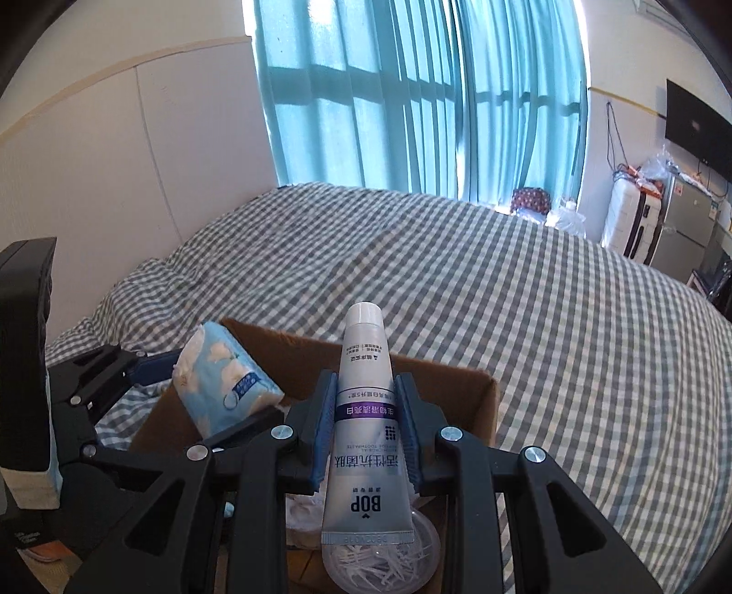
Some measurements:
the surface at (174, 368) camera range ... 14.8 centimetres
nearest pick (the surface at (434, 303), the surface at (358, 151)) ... the surface at (434, 303)
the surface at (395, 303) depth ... 34.0 centimetres
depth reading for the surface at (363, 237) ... 46.0 centimetres
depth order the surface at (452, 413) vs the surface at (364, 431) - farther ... the surface at (452, 413)
